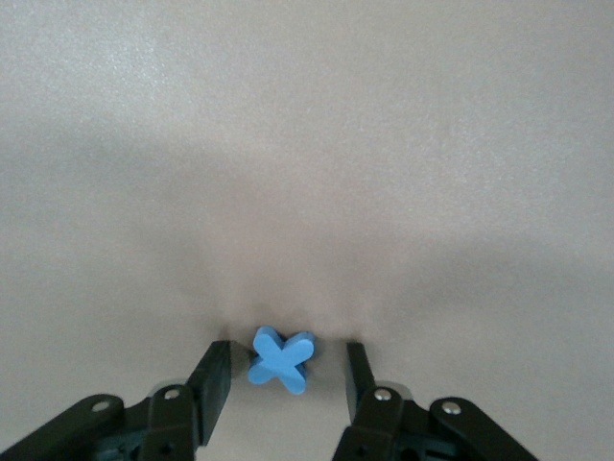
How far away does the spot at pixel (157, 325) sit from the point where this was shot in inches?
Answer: 6.0 in.
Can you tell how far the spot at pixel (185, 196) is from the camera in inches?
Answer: The depth is 5.6 in.
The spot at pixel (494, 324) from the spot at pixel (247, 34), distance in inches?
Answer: Estimated: 5.8 in.
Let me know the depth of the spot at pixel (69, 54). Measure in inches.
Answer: Approximately 5.3 in.
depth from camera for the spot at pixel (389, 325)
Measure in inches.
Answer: Maybe 6.0 in.
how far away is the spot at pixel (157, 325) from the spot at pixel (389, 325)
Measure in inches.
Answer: Roughly 3.7 in in a straight line.
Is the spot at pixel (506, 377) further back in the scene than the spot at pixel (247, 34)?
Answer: yes
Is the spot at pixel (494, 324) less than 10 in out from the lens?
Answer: yes
